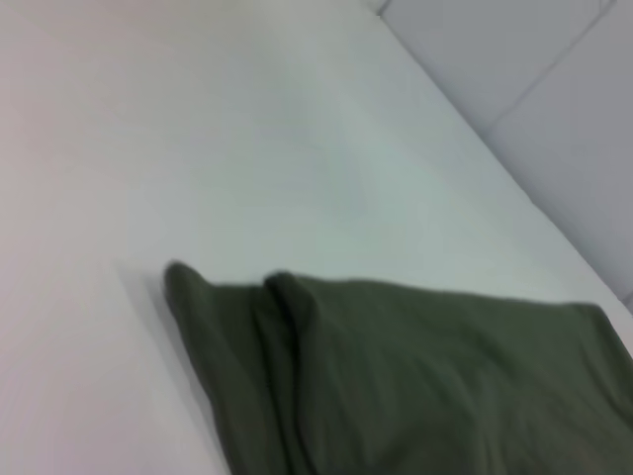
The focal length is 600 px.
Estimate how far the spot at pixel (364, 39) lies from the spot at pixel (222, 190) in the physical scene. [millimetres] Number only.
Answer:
778
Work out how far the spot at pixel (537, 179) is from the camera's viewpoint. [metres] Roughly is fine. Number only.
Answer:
1.09
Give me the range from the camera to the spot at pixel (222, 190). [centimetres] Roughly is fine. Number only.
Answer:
38
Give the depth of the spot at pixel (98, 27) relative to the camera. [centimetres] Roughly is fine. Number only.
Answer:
43
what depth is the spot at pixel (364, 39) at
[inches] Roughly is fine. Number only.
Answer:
42
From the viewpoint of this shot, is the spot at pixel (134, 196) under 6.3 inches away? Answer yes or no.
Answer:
no
